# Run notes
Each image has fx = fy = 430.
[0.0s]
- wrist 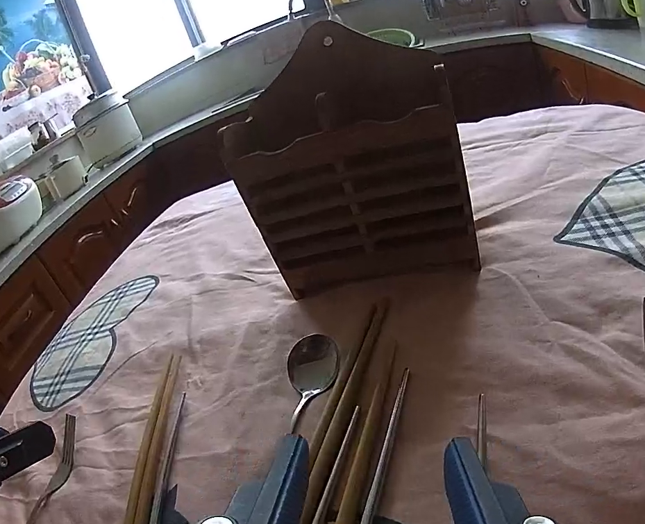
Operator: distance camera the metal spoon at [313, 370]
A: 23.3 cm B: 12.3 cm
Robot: A
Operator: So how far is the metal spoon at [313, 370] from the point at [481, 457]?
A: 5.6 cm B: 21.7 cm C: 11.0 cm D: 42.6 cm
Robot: C
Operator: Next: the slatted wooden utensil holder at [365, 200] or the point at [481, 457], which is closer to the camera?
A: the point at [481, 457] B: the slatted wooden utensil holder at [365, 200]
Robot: A
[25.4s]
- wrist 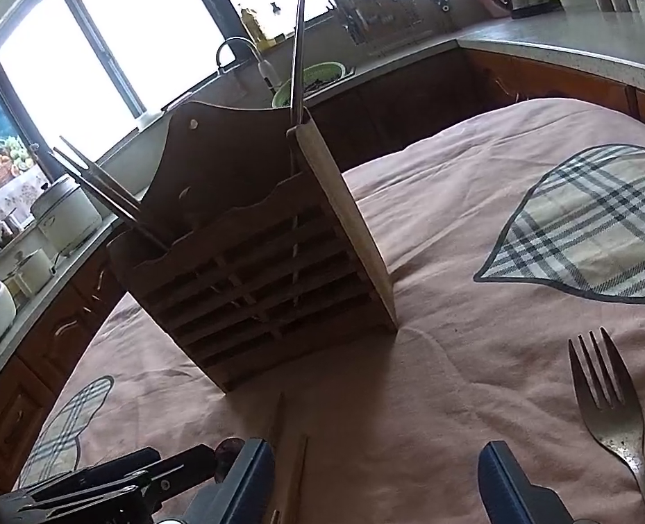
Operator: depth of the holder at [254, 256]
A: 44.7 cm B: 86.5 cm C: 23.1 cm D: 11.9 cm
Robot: C
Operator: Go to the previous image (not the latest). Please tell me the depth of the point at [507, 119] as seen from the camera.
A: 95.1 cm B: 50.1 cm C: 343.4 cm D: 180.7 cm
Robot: B
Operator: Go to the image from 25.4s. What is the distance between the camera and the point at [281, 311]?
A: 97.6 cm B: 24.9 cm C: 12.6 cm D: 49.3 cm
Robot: B
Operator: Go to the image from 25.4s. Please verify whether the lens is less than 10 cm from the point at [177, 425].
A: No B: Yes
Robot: A
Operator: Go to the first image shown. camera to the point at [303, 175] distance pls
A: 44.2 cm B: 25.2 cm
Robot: B
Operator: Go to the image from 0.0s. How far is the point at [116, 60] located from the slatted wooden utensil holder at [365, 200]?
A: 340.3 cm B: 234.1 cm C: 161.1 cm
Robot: B
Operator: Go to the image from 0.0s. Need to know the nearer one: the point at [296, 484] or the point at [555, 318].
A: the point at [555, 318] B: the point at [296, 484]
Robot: B
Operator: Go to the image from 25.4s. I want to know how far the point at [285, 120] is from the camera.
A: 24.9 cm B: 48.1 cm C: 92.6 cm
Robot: A
